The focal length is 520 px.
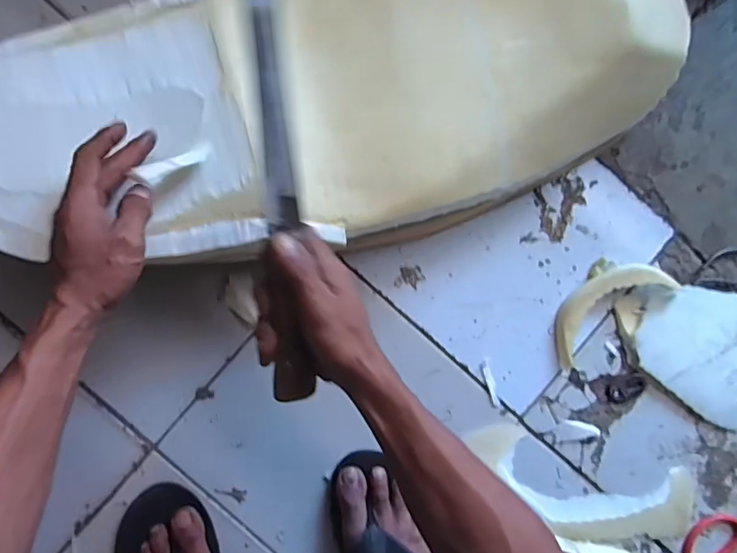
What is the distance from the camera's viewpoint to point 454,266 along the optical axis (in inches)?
24.08

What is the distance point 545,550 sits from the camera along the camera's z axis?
39.4 centimetres

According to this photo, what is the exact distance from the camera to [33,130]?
17.02 inches

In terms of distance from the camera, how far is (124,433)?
567 mm

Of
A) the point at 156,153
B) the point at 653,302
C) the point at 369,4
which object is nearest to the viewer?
the point at 156,153

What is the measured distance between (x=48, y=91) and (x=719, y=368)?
76.4 cm

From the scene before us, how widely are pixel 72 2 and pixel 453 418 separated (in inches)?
25.74

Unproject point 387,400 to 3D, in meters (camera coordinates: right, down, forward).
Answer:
(0.014, 0.094, 0.395)

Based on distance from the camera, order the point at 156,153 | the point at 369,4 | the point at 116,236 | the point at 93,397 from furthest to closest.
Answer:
the point at 93,397
the point at 369,4
the point at 156,153
the point at 116,236

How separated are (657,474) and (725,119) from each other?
438mm

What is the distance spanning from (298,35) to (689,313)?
0.530 metres

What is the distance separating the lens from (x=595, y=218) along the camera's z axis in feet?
2.060

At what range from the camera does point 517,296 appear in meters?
0.617

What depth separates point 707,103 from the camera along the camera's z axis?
65.5cm

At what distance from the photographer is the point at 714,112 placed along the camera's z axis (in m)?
0.657

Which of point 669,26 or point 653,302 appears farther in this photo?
point 653,302

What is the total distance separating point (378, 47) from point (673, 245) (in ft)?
1.420

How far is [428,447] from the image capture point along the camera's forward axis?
0.397 metres

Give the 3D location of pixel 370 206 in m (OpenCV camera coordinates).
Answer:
(0.002, -0.067, 0.502)

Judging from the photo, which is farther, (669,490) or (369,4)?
(669,490)

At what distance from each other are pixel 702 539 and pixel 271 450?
516mm

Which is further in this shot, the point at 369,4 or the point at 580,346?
the point at 580,346

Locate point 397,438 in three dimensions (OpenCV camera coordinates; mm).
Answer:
(22, 125, 400)
